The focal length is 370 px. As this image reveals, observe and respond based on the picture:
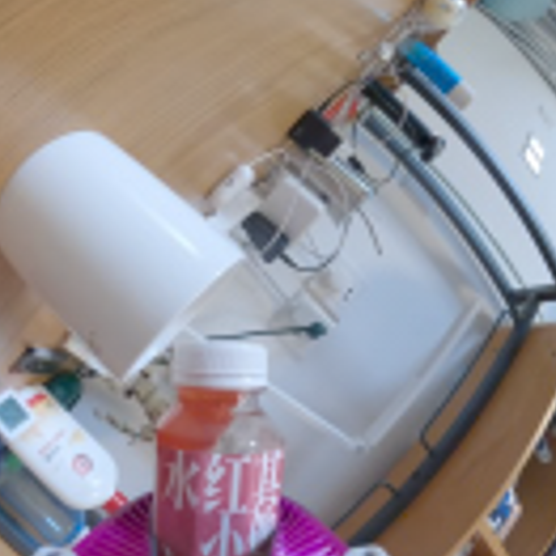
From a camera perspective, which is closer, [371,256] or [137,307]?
[137,307]

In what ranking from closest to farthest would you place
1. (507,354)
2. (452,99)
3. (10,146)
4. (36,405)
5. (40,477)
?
(10,146)
(40,477)
(36,405)
(452,99)
(507,354)

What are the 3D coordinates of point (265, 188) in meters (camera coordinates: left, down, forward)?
(0.014, -0.124, 0.506)

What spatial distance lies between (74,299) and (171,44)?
0.383 feet

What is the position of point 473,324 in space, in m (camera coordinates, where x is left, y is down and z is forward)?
(-0.398, 0.072, 0.668)

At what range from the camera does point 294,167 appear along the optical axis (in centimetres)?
48.9

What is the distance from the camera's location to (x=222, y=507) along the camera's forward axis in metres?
0.094

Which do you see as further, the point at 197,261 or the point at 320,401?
the point at 320,401

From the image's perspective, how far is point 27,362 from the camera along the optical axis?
26.0cm

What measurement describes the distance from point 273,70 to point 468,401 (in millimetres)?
556

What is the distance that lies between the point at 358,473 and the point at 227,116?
0.579 meters

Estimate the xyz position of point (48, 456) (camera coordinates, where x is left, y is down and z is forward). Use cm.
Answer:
(21.0, 16.2, 26.8)

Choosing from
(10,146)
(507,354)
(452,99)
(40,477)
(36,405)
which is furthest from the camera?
(507,354)

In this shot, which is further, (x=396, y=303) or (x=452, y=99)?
(x=396, y=303)

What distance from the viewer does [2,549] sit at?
251 mm

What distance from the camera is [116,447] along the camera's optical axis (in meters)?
0.489

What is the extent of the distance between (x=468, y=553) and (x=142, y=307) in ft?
1.963

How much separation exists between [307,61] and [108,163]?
0.221 m

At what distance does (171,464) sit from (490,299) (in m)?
0.765

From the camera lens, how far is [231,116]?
257 millimetres

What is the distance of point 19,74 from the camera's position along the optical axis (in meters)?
0.081

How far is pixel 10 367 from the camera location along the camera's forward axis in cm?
23.7

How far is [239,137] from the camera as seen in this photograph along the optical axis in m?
0.310
